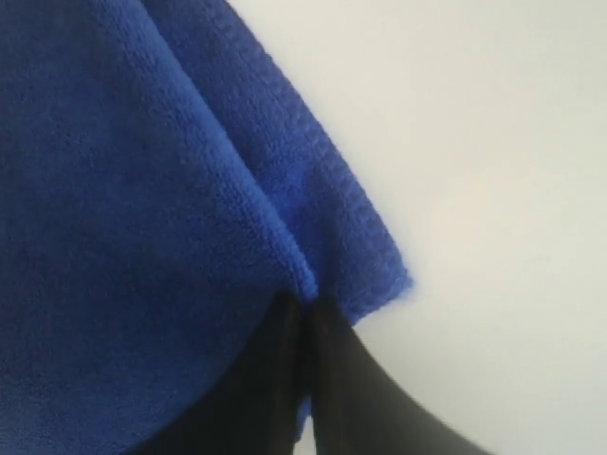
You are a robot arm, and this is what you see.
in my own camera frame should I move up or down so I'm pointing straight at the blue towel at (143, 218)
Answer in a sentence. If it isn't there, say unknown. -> Pointing the TCP at the blue towel at (143, 218) means moving it in the image up.
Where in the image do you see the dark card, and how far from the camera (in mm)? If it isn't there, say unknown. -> unknown
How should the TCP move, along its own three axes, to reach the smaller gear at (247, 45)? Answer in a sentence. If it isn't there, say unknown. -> unknown
